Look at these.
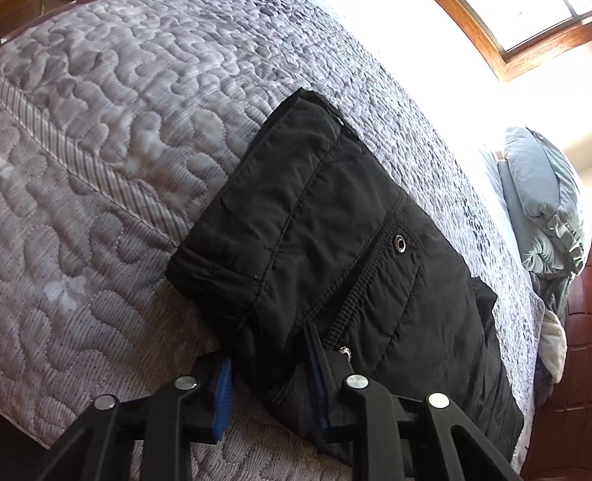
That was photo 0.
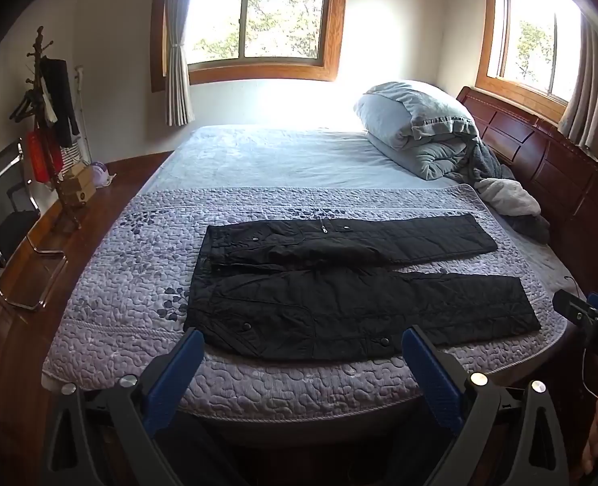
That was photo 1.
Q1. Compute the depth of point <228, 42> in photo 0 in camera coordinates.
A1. roughly 213 millimetres

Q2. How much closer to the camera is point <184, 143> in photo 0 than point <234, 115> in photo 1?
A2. 1833 millimetres

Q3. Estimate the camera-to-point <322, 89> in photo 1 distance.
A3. roughly 1917 millimetres

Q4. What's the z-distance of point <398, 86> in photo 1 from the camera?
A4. roughly 1147 millimetres

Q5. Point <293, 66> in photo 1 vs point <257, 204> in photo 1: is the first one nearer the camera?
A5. no

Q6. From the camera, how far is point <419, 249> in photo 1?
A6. roughly 657 millimetres

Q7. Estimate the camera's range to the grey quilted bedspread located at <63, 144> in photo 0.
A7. roughly 109 millimetres

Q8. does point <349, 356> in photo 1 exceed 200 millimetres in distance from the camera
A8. yes

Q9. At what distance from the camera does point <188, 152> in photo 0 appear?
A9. roughly 148 millimetres

